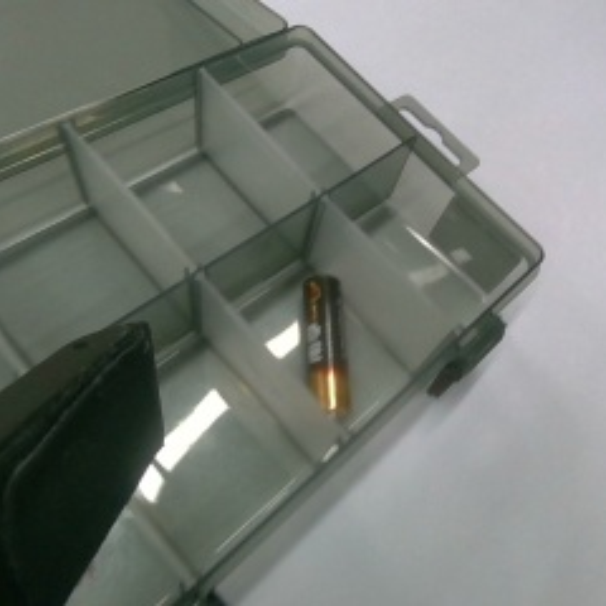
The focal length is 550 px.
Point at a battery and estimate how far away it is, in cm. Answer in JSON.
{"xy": [324, 337], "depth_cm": 18.6}
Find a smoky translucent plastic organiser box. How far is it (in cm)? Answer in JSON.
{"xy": [243, 180], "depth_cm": 20.8}
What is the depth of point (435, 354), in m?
0.167
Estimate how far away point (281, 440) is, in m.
0.179
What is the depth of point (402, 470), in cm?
18.7
